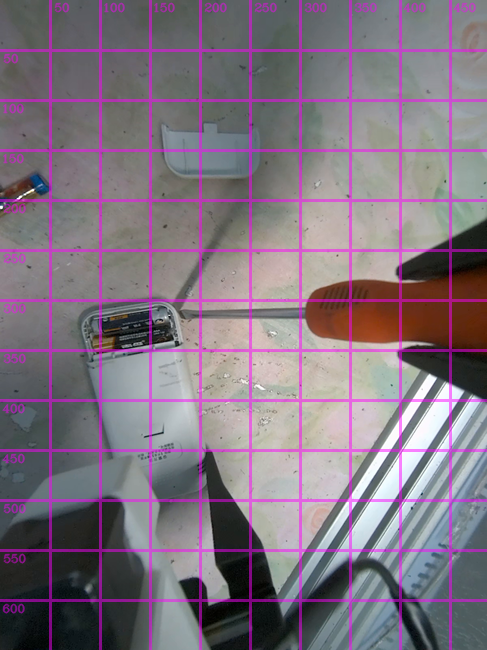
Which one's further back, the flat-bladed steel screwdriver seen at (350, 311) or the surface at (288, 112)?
The surface at (288, 112).
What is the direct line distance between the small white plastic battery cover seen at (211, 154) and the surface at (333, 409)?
20.3 centimeters.
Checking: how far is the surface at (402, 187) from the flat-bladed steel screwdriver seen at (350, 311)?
17.0 centimeters.
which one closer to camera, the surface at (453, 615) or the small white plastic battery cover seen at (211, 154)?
The small white plastic battery cover seen at (211, 154).
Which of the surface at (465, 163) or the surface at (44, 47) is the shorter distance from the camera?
The surface at (44, 47).
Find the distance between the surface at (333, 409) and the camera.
21.9 centimeters.
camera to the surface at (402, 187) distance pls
20.0 centimeters.
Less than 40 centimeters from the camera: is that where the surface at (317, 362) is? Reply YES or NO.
YES.
